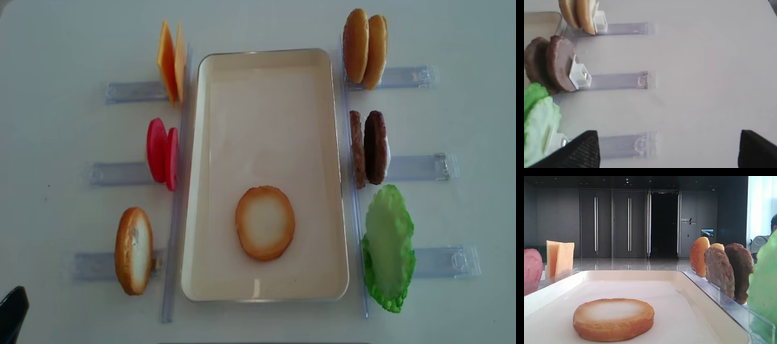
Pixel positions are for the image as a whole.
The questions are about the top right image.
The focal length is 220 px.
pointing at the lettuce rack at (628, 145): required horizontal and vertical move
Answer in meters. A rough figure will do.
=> left: 0.06, down: 0.12
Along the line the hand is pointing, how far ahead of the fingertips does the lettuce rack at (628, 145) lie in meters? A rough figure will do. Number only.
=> 0.18
